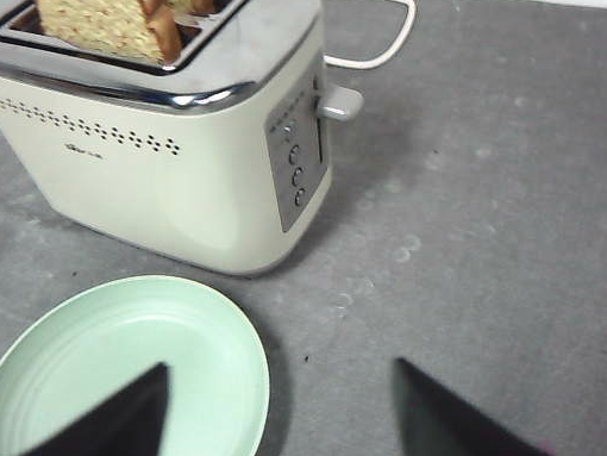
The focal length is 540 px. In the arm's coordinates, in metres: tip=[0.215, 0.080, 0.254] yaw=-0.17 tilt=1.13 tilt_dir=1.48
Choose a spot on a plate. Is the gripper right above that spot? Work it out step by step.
Plate: at (123, 326)
Spot straight below the gripper: below the image
Gap right in the image ≈ -0.155 m
Gap up in the image ≈ 0.174 m
Image right, in the arm's axes = (cos(yaw), sin(yaw)) = (cos(-0.17), sin(-0.17)) = (0.986, -0.169)
Image up, in the arm's axes = (-sin(yaw), cos(yaw)) = (0.169, 0.986)
Move = gap right × image right + gap up × image up = -0.155 × (0.986, -0.169) + 0.174 × (0.169, 0.986) = (-0.123, 0.198) m
New position = tip + move = (0.215, 0.080) + (-0.123, 0.198) = (0.092, 0.278) m
Distance to move = √((-0.123)² + 0.198²) = 0.233 m
Lined up (within 0.02 m)? 0.233 ≥ 0.02, so no
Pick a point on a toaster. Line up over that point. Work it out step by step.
Toaster: at (194, 160)
Spot straight below the gripper: below the image
Gap right in the image ≈ -0.065 m
Gap up in the image ≈ 0.196 m
Image right, in the arm's axes = (cos(yaw), sin(yaw)) = (cos(-0.17), sin(-0.17)) = (0.986, -0.169)
Image up, in the arm's axes = (-sin(yaw), cos(yaw)) = (0.169, 0.986)
Move = gap right × image right + gap up × image up = -0.065 × (0.986, -0.169) + 0.196 × (0.169, 0.986) = (-0.031, 0.204) m
New position = tip + move = (0.215, 0.080) + (-0.031, 0.204) = (0.184, 0.284) m
Distance to move = √((-0.031)² + 0.204²) = 0.206 m
Lined up before the move (within 0.02 m)? 0.206 ≥ 0.02, so no
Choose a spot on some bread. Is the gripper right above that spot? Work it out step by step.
Bread: at (107, 8)
Spot straight below the gripper: below the image
Gap right in the image ≈ -0.110 m
Gap up in the image ≈ 0.269 m
Image right, in the arm's axes = (cos(yaw), sin(yaw)) = (cos(-0.17), sin(-0.17)) = (0.986, -0.169)
Image up, in the arm's axes = (-sin(yaw), cos(yaw)) = (0.169, 0.986)
Move = gap right × image right + gap up × image up = -0.110 × (0.986, -0.169) + 0.269 × (0.169, 0.986) = (-0.063, 0.284) m
New position = tip + move = (0.215, 0.080) + (-0.063, 0.284) = (0.152, 0.364) m
Distance to move = √((-0.063)² + 0.284²) = 0.291 m
Lined up (within 0.02 m)? 0.291 ≥ 0.02, so no
